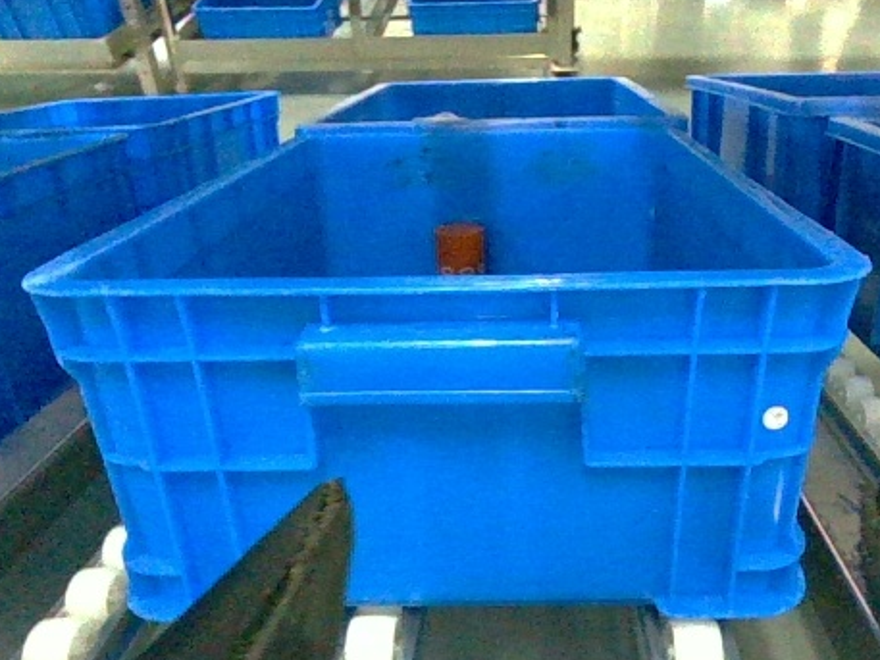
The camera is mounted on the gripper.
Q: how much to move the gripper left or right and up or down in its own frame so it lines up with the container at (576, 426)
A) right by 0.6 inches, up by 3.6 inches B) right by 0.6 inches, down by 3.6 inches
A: B)
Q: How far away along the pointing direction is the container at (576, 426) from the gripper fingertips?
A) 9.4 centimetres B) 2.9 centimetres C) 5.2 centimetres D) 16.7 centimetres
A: D)
